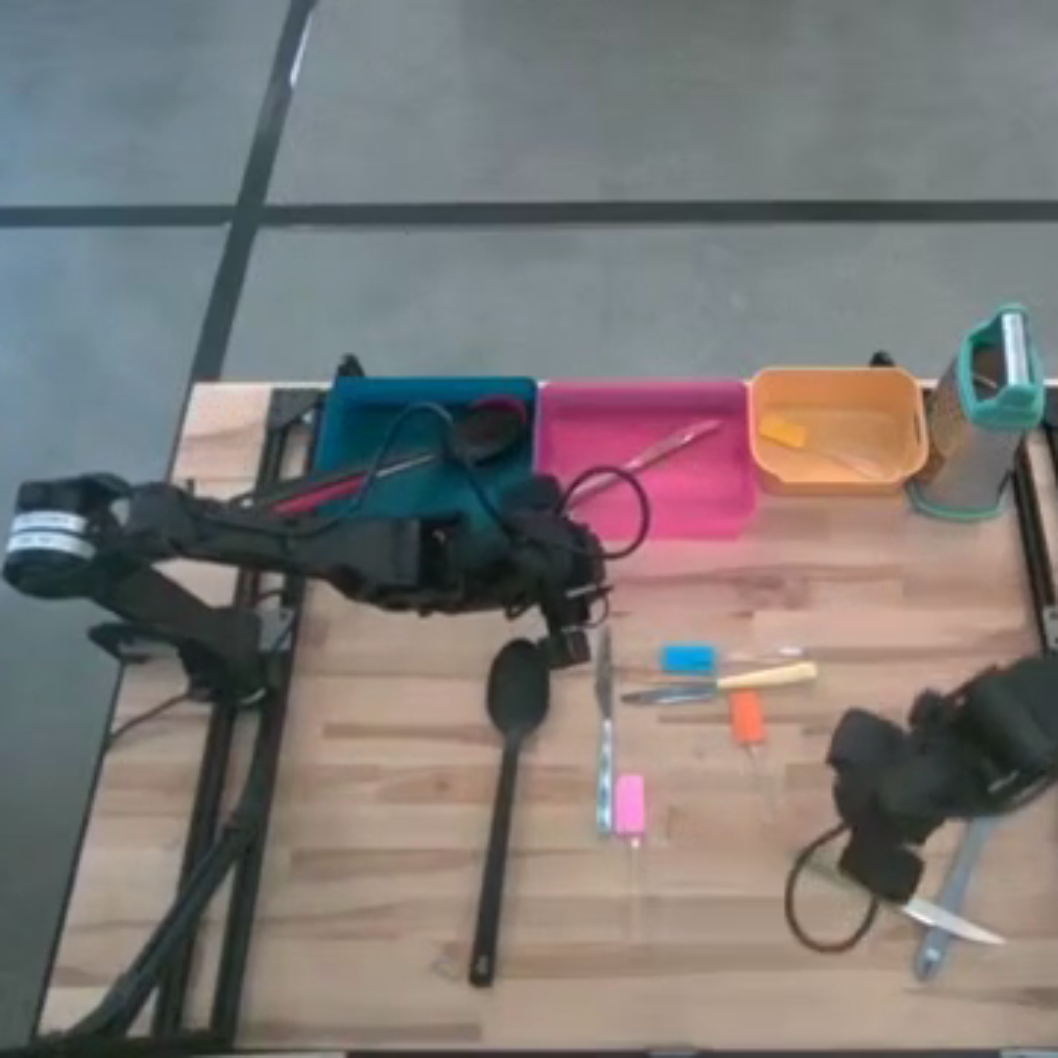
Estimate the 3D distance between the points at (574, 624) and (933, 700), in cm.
33.0
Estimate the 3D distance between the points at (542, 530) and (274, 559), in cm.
20.9
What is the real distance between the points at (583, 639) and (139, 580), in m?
0.380
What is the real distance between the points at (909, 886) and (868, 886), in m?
0.032
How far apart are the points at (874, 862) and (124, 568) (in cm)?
61.3
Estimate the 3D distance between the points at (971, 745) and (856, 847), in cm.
13.3
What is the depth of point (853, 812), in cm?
68.5
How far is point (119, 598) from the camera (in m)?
0.755
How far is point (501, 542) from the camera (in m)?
0.747
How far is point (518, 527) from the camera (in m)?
0.763
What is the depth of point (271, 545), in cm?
71.2
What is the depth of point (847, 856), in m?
0.749
